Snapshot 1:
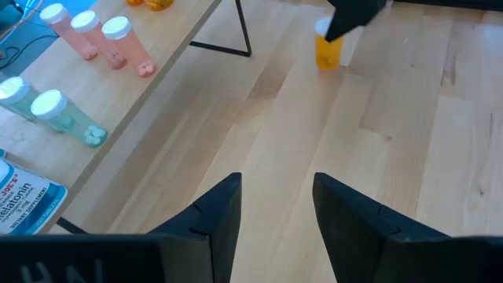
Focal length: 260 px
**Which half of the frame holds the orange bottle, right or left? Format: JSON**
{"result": "right"}

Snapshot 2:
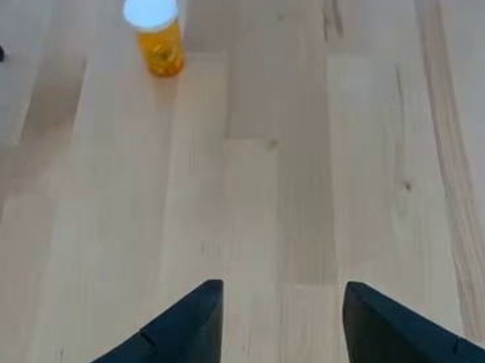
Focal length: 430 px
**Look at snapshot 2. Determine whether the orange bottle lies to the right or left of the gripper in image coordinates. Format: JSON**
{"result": "left"}

